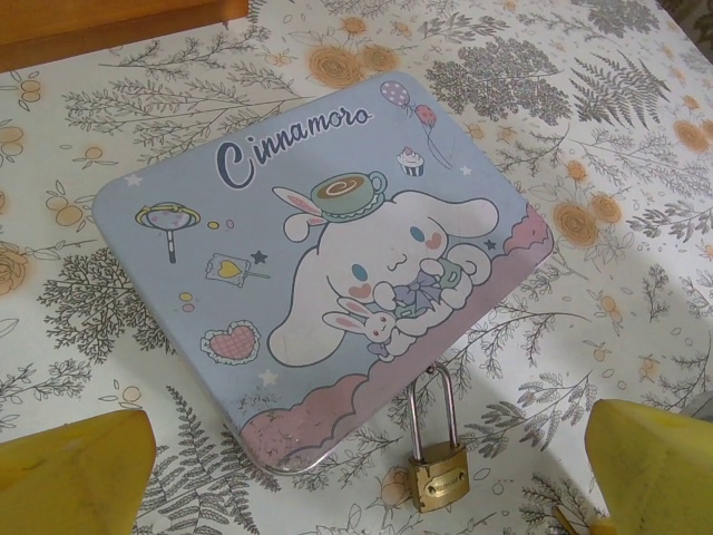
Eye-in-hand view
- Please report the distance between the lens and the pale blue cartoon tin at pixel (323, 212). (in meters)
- 0.184 m
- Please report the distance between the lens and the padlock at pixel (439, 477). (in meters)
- 0.207 m
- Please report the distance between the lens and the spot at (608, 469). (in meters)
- 0.086 m
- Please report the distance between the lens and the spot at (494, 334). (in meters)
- 0.271 m
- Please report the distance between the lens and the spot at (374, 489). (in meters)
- 0.214 m
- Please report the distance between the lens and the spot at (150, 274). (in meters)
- 0.153 m
